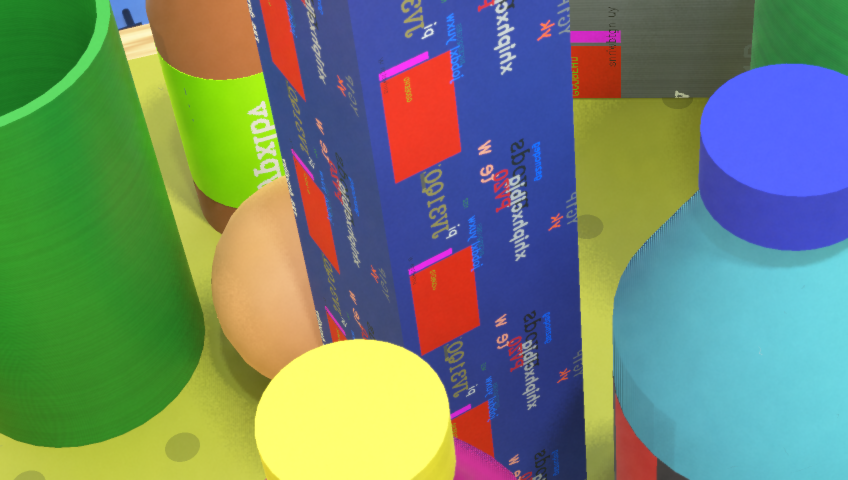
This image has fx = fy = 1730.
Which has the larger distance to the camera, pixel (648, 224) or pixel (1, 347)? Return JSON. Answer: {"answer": "pixel (648, 224)"}
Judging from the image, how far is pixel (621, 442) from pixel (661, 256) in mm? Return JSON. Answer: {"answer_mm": 45}
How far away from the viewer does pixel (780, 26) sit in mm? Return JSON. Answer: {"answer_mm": 342}
